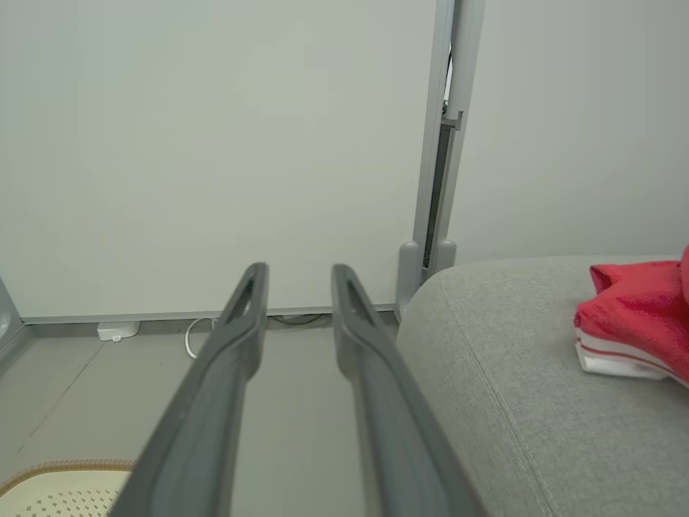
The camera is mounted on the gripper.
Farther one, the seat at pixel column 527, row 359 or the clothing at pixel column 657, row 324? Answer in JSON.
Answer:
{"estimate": "seat"}
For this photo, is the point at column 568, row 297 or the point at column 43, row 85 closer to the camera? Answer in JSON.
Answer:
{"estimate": "point at column 568, row 297"}
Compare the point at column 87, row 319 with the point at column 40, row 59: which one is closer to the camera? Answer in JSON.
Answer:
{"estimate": "point at column 40, row 59"}
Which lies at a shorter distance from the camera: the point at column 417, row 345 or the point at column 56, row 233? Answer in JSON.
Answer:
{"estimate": "point at column 417, row 345"}
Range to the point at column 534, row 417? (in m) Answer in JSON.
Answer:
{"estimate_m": 0.274}
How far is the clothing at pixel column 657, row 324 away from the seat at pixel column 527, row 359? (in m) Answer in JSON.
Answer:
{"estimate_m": 0.093}
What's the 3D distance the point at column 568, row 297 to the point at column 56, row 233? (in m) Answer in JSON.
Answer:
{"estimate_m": 0.894}
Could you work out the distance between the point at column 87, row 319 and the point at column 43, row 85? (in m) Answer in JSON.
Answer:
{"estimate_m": 0.525}
